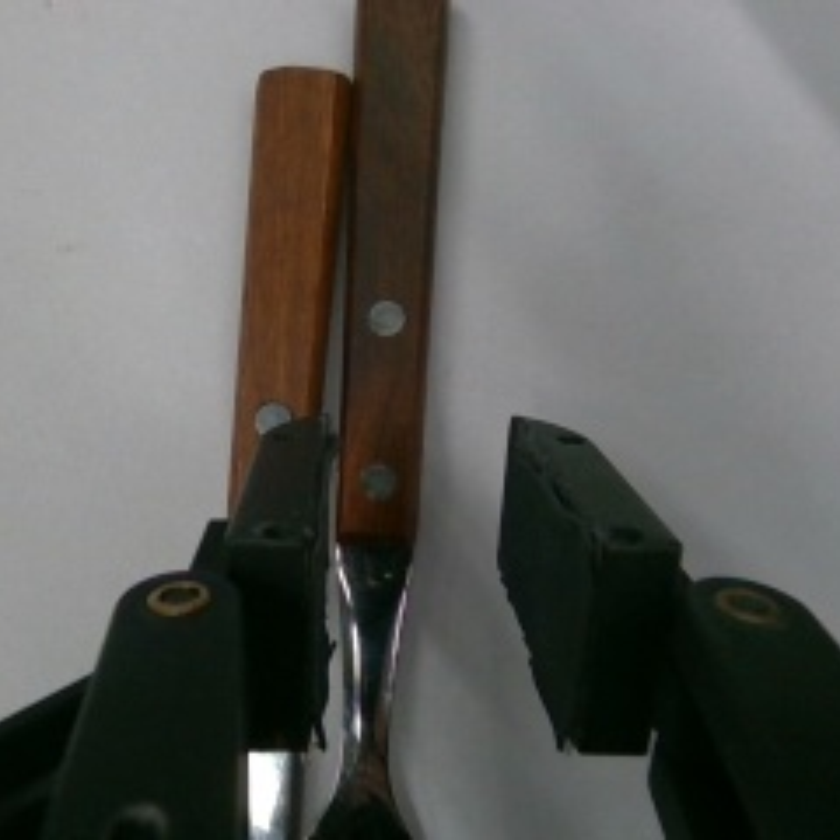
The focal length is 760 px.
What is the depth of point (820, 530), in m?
0.12
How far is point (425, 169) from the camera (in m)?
0.13
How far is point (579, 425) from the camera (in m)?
0.13
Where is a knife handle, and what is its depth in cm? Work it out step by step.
Position in the image: (299, 145)
Endpoints: (245, 286), (329, 293)
Apparent size = √((329 − 245)² + (293 − 286)²) = 84 px
Physical size ≈ 1.4 cm
Distance = focal length × physical size ÷ apparent size = 760 × 1.4 ÷ 84 = 12.7 cm
